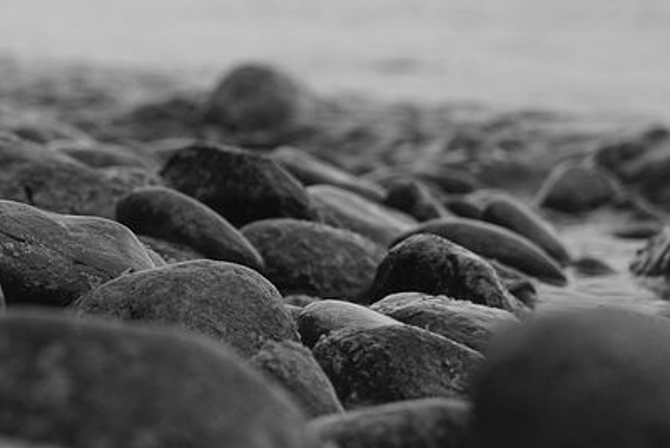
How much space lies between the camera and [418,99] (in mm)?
12356

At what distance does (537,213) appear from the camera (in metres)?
6.77

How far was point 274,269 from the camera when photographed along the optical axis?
15.3 ft

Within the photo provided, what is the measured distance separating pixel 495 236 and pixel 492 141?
160 inches

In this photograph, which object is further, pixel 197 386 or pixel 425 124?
pixel 425 124

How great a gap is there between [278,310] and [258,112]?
6.99 m

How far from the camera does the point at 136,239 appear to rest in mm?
4023

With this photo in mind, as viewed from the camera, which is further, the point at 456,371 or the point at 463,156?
the point at 463,156

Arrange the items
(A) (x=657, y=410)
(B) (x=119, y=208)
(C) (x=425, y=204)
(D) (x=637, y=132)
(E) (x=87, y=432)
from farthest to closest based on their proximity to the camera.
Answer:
(D) (x=637, y=132), (C) (x=425, y=204), (B) (x=119, y=208), (E) (x=87, y=432), (A) (x=657, y=410)

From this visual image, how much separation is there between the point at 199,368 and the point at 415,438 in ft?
1.83

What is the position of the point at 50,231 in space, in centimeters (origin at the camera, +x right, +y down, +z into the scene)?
(-71, 2, 379)

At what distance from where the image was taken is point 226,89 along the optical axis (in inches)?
415

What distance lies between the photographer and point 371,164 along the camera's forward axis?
8.92 metres

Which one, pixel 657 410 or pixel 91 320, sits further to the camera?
pixel 91 320

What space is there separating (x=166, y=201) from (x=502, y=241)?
1.42 meters

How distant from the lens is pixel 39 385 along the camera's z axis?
6.72ft

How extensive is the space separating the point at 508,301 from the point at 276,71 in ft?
21.6

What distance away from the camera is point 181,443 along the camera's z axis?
208cm

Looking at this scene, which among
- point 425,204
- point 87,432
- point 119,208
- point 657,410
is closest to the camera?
point 657,410

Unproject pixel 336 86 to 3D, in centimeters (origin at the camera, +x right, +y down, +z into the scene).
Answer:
(1, -124, 1383)

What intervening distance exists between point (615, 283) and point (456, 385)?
2.51 metres

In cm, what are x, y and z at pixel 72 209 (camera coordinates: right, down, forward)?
(-85, -4, 492)

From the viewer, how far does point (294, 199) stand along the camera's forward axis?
520cm
